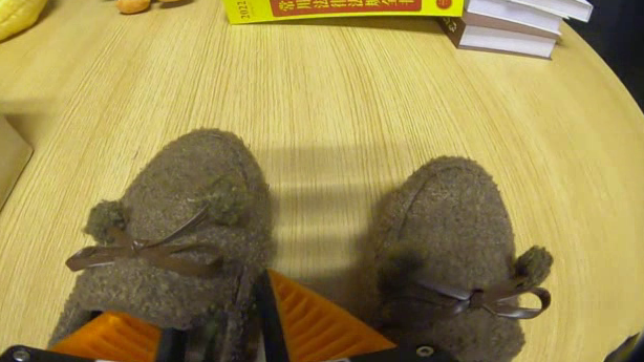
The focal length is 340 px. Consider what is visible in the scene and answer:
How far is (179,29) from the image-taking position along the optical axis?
0.322 m

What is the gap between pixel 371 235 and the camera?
210 mm

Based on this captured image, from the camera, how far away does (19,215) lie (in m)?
0.187

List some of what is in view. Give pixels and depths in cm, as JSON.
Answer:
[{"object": "yellow bun-shaped toy", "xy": [2, 3], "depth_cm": 25.5}, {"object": "wooden table", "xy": [342, 93], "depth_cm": 27.4}]

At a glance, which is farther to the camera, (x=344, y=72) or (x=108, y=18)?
(x=108, y=18)

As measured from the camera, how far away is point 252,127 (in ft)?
0.820

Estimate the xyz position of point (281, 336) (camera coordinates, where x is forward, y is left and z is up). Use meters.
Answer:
(0.098, 0.009, -0.056)

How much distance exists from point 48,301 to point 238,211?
155mm

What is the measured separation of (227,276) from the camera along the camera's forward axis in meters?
0.121

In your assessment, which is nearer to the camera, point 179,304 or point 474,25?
point 179,304

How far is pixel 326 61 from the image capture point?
29.6cm

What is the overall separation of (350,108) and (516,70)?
0.702ft

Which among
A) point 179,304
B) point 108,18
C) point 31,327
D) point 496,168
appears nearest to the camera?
point 179,304

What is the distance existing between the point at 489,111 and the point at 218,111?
233 mm

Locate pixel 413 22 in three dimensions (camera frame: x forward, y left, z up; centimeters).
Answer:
(35.0, -11.8, 19.9)

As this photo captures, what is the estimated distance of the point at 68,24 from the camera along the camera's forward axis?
33.5 cm

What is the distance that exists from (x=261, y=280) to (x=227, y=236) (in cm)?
2.7

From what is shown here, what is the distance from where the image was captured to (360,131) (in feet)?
0.830
